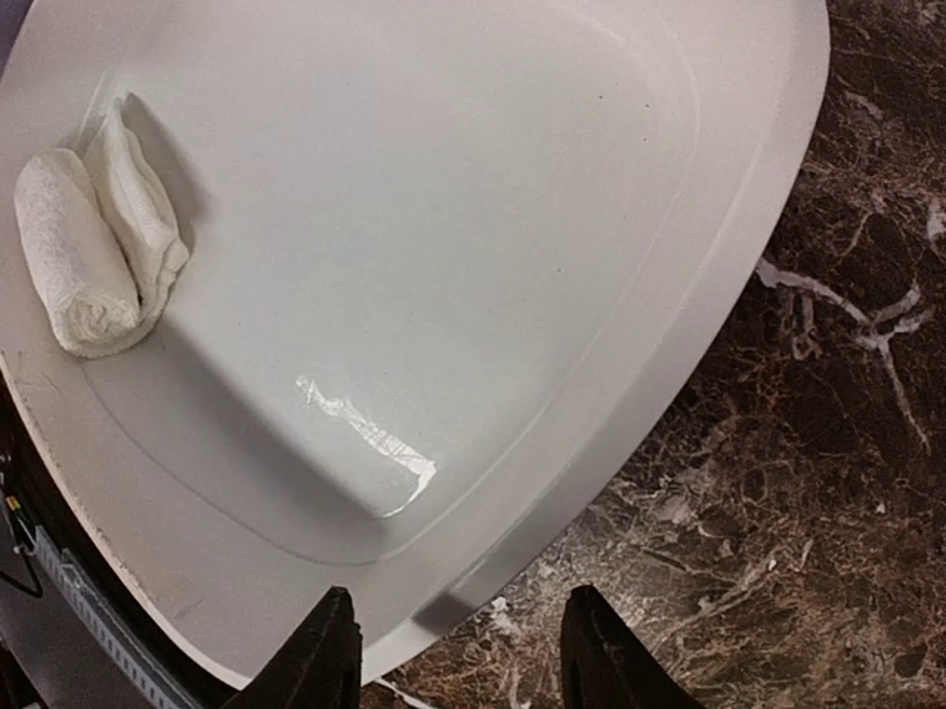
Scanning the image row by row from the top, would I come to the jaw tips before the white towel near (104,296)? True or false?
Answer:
False.
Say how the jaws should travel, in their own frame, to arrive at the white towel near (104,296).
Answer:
0.158 m left, 0.031 m up and 0.116 m forward.
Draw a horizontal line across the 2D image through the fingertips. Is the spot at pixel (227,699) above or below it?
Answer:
Below.
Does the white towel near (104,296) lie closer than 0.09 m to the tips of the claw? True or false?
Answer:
False.
